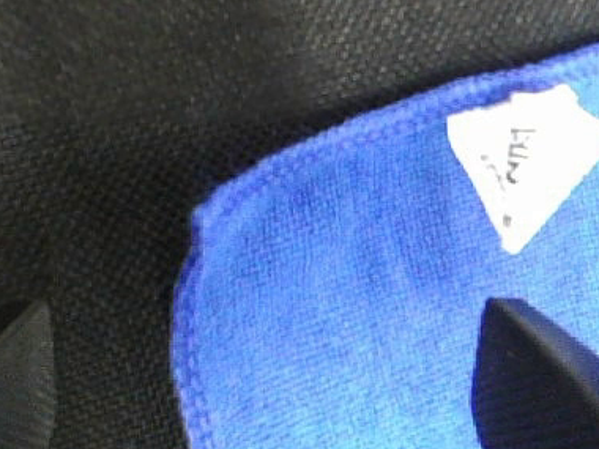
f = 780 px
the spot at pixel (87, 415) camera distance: 126 mm
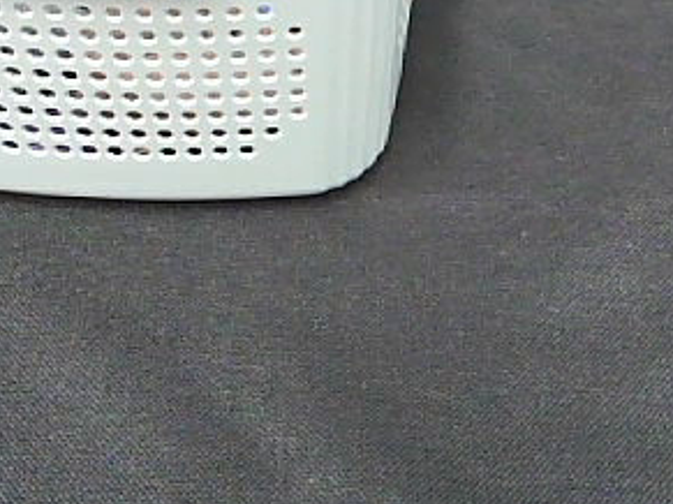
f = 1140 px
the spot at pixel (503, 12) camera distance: 550 mm
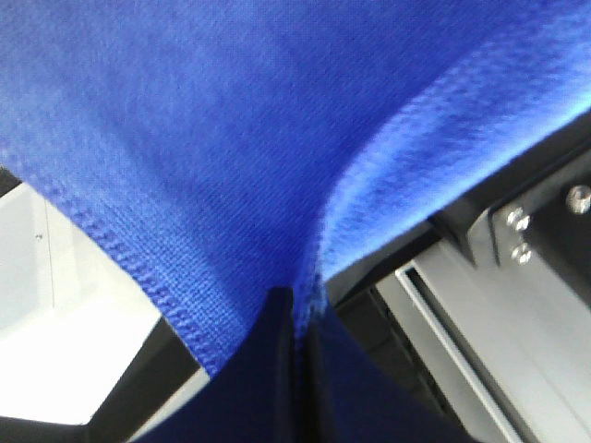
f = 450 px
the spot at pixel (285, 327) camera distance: 94 mm
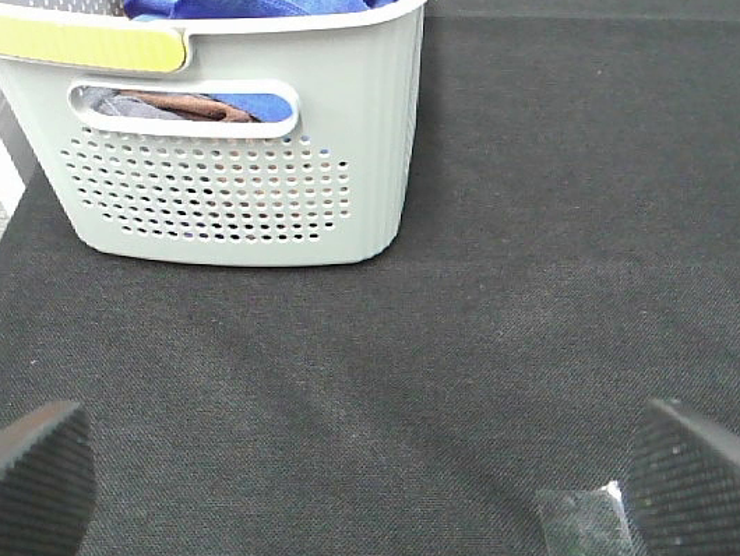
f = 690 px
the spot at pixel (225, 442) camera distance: 394 mm
